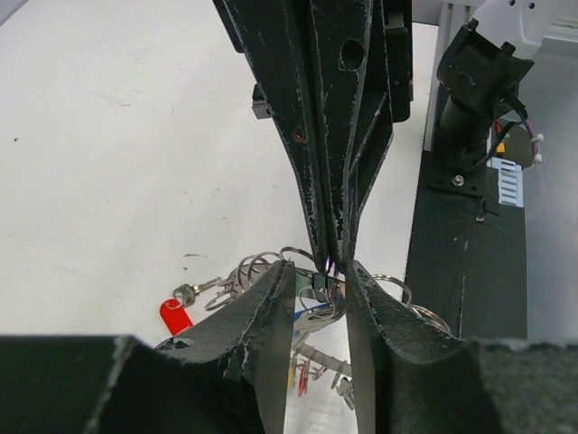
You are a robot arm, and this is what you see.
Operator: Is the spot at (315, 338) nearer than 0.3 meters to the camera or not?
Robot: no
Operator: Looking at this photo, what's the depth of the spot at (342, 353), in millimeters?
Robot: 375 millimeters
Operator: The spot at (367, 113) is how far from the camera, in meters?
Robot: 0.161 meters
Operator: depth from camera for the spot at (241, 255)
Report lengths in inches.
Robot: 17.1 inches
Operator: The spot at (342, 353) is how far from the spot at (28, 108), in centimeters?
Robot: 53.9 centimeters
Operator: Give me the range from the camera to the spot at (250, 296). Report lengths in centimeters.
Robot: 10.5 centimeters
